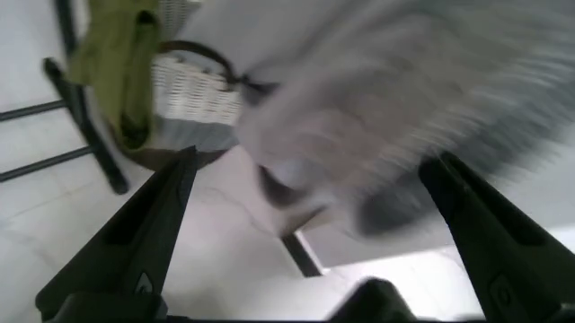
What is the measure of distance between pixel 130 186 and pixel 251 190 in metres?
0.337

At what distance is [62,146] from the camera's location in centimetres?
71.1

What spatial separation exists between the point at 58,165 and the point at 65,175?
0.029m

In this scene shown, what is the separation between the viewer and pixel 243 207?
88.3 centimetres

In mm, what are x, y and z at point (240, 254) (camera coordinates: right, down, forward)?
(-130, 259, 826)

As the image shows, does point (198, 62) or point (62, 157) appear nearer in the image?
point (198, 62)

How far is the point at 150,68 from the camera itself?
0.406 metres

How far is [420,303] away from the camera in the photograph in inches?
42.82

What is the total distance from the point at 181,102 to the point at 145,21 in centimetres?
16.0

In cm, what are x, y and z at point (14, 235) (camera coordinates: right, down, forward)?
(-57.5, 15.3, 60.8)

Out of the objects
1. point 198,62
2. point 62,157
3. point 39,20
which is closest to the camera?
point 198,62

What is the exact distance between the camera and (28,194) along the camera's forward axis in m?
0.644

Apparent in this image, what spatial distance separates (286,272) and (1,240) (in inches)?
26.53

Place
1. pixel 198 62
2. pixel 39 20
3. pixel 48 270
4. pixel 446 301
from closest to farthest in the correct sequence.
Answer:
1. pixel 198 62
2. pixel 48 270
3. pixel 39 20
4. pixel 446 301

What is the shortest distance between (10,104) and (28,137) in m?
0.097

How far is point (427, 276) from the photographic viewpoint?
1.158 meters

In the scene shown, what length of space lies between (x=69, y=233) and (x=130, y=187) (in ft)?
0.533

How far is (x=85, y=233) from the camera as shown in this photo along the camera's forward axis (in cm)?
66.7

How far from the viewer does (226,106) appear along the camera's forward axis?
53.9 centimetres

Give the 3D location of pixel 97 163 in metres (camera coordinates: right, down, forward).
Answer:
(-0.482, 0.001, 0.734)

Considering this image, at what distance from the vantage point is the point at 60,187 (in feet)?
2.224

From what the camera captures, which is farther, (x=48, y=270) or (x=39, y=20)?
(x=39, y=20)

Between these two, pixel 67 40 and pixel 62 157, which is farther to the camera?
pixel 62 157
